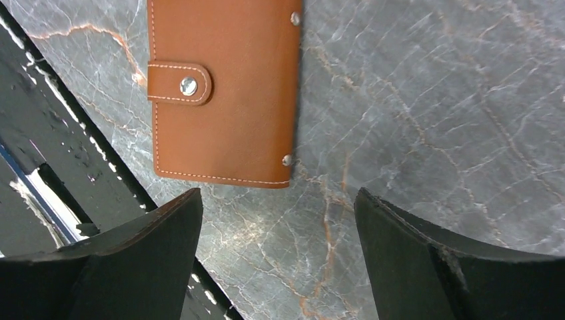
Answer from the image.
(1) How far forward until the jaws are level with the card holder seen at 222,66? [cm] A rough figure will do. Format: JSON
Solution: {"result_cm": 5}
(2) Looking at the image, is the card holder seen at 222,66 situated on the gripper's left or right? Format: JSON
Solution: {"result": "left"}
